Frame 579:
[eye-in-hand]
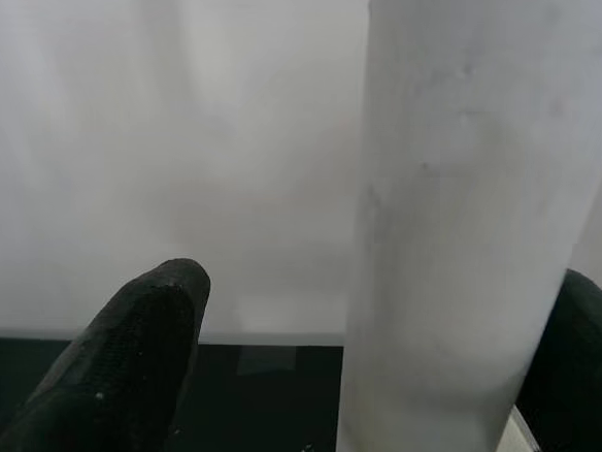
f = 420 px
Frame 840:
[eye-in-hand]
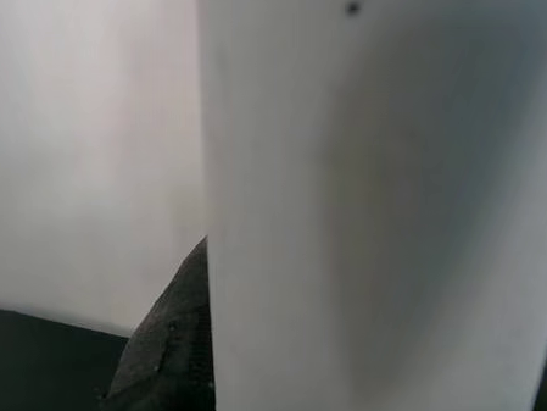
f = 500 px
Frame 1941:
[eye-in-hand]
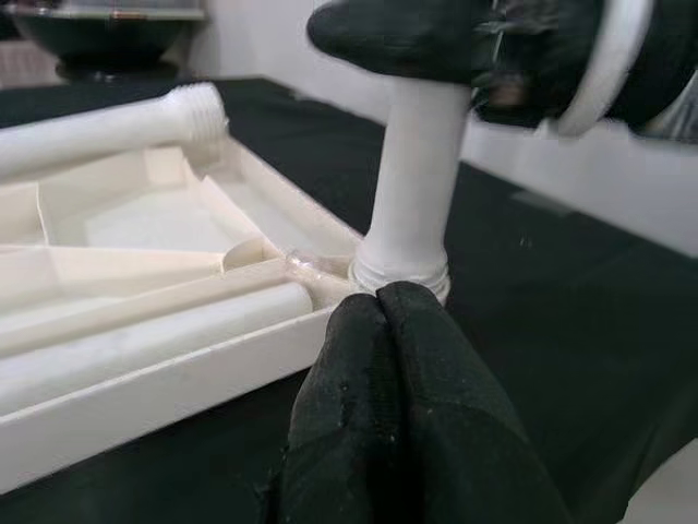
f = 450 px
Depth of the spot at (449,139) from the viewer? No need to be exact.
around 21 cm
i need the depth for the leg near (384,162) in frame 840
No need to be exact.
around 5 cm
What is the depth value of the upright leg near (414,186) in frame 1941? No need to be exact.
around 22 cm
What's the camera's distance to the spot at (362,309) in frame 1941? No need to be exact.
around 9 cm
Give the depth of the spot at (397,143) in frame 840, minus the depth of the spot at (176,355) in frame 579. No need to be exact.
-2 cm
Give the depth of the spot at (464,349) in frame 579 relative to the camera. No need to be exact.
around 6 cm
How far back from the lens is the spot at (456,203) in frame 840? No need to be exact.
around 5 cm
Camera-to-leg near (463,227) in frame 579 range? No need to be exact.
around 6 cm
